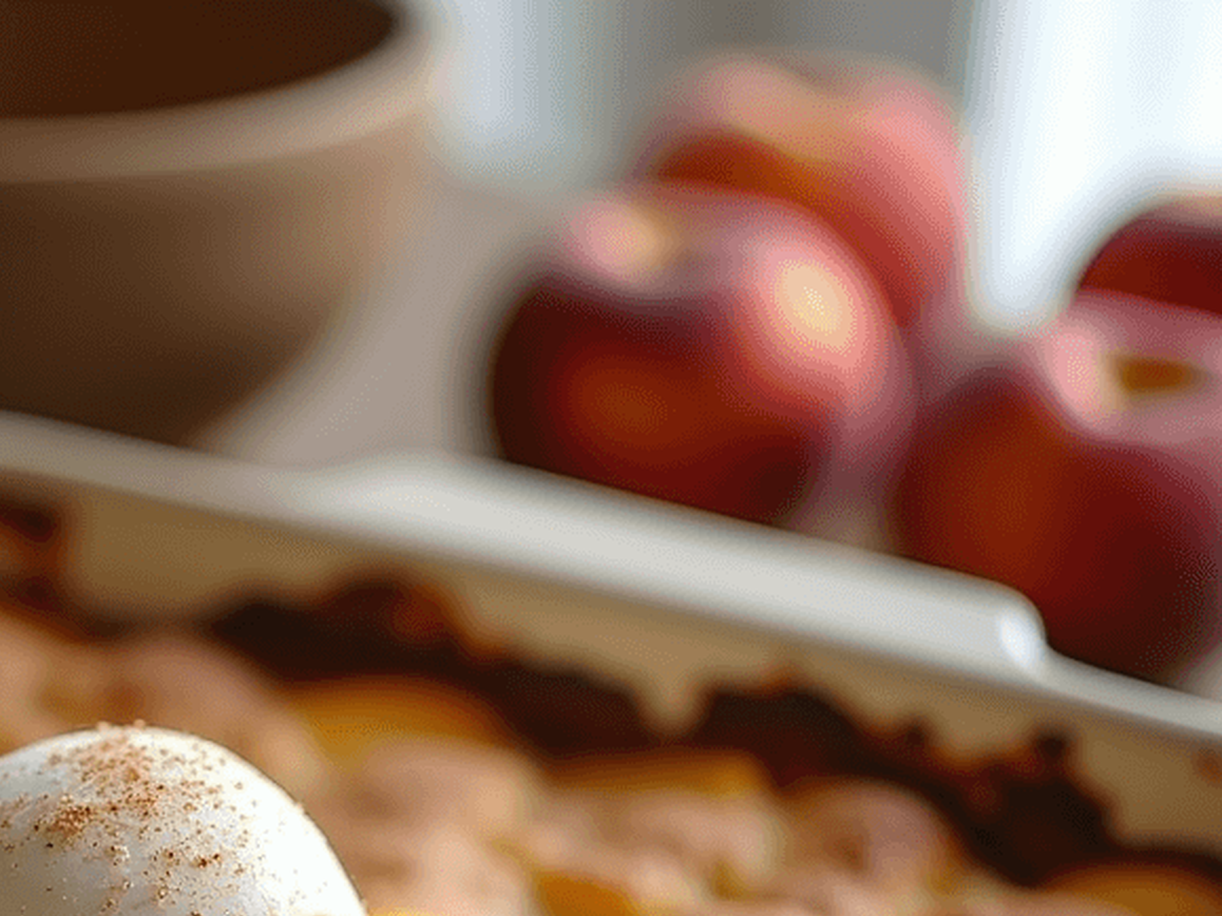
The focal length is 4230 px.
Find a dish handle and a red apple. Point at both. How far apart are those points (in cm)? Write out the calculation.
Dish handle: at (691, 562), depth ~ 64.3 cm
Red apple: at (701, 355), depth ~ 71.7 cm
Difference in the image plane ~ 4.6 cm
Depth difference = 71.7 - 64.3 = 7.4 cm
Straight-line distance = sqrt(difference in the image plane**2 + depth difference**2) = sqrt(4.6**2 + 7.4**2) = 8.7 cm
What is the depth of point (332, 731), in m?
0.637
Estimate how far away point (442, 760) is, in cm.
62.0
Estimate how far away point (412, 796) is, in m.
0.609
